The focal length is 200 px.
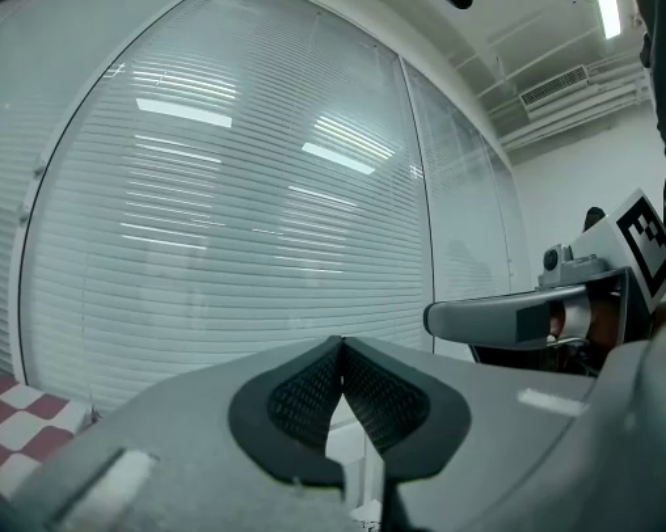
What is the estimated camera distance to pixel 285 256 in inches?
16.59

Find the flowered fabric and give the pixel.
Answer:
(366, 523)

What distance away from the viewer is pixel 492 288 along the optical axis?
947 millimetres

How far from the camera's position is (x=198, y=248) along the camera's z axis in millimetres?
336

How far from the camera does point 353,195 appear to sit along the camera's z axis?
51.4 cm

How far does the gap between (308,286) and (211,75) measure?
23.83 inches

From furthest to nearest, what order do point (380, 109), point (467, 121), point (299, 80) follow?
point (467, 121)
point (380, 109)
point (299, 80)

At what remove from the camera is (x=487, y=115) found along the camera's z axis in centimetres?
165.0

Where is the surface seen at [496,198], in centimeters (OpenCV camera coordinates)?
(126.6, -49.2, 120.0)

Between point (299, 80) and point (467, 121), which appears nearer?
point (299, 80)

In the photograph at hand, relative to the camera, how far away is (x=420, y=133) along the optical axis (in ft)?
2.36

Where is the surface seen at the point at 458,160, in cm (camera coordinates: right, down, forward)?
(70.8, -58.0, 89.7)

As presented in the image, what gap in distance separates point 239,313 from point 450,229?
80.6cm

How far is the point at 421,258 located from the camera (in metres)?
0.64

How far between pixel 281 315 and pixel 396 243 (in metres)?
0.39

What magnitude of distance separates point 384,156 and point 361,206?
0.23 metres

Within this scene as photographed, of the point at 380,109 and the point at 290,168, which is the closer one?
the point at 290,168

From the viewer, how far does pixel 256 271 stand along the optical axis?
1.280ft
